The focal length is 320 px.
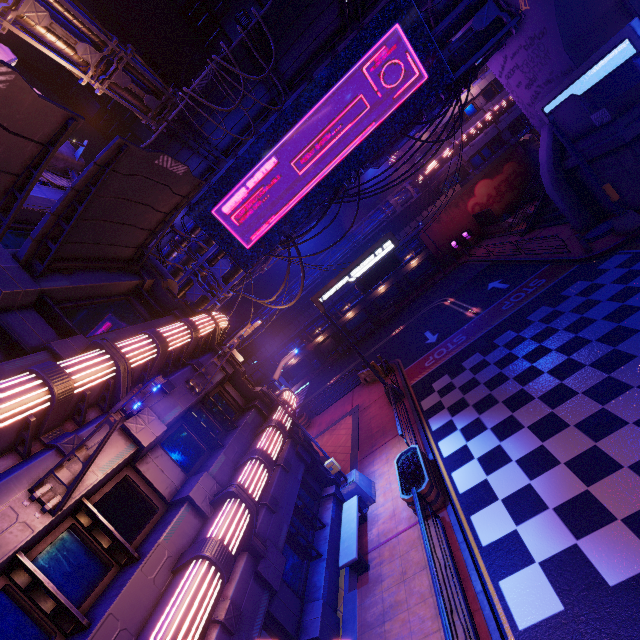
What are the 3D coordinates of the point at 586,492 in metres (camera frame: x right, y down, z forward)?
(5.97, 3.87, 7.17)

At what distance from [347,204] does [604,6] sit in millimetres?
34657

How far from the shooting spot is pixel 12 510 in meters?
5.04

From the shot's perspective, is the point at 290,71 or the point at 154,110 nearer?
the point at 290,71

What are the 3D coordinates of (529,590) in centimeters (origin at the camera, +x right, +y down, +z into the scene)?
(420, 543, 642)

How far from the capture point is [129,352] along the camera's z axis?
7.96m

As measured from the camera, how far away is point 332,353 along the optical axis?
140 feet

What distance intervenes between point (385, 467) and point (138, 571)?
943cm

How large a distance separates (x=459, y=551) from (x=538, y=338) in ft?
30.3

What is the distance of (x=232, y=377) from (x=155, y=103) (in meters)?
20.0

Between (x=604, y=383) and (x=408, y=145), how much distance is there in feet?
122

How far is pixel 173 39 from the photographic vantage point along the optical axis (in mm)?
55625

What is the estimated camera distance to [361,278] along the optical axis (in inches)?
648

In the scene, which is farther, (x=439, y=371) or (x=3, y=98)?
(x=439, y=371)

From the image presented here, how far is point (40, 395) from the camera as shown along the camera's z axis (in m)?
5.69

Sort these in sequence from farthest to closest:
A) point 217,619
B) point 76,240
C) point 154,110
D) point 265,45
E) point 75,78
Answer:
point 75,78
point 154,110
point 265,45
point 76,240
point 217,619

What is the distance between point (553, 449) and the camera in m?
8.62

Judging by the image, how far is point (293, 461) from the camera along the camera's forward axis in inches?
474

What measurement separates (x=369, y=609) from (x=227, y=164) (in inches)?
720

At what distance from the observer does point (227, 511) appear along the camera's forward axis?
7.26 metres

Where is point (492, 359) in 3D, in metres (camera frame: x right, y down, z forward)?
(7.79, 1.78, 14.45)

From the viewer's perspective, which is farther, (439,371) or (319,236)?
(319,236)

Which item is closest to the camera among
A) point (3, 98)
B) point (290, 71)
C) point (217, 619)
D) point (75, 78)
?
point (3, 98)
